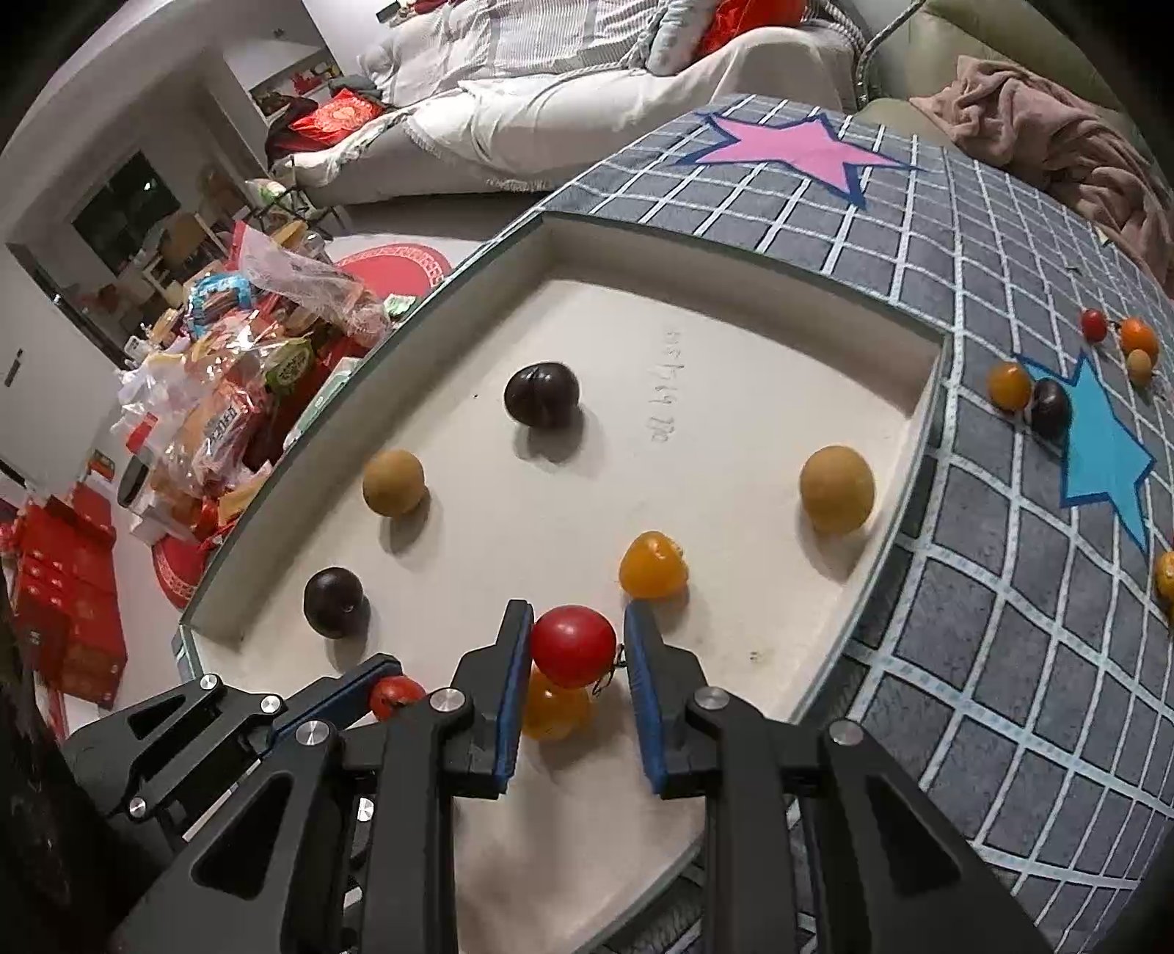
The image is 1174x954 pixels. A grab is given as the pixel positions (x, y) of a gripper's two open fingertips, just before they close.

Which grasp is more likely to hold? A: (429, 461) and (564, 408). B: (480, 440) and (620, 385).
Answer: B

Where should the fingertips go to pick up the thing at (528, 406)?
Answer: [[497, 382], [610, 446]]

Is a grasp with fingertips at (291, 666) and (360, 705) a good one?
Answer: No

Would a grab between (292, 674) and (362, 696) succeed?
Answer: No

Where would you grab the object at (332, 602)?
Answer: [[332, 539], [357, 691]]

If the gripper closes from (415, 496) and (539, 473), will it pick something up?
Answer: No

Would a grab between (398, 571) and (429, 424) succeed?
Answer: Yes

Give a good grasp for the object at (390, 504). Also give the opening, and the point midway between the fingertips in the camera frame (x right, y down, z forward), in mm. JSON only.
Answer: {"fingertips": [[368, 539], [442, 447]], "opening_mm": 49, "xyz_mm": [-70, -4, 176]}

